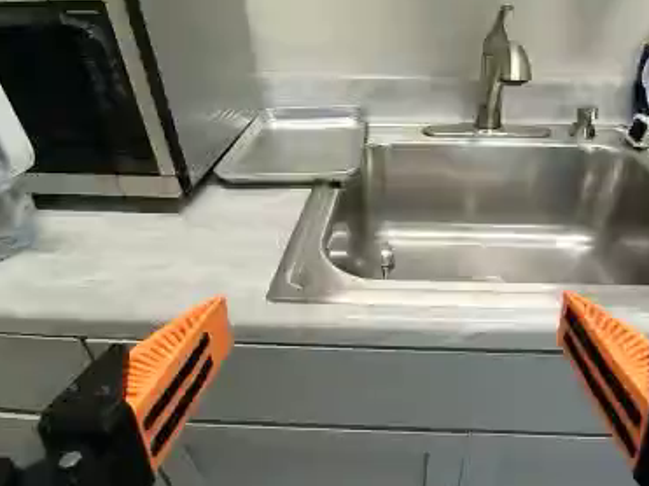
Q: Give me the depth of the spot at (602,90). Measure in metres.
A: Maybe 0.785 m.
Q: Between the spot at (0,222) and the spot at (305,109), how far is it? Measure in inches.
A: Estimated: 22.2 in.
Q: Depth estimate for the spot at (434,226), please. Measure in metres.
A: 0.869 m or so.
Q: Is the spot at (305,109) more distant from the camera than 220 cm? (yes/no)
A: no
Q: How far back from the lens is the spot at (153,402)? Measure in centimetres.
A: Close to 13.9 cm.
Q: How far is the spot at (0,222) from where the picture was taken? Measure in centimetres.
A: 59.0 cm from the camera.
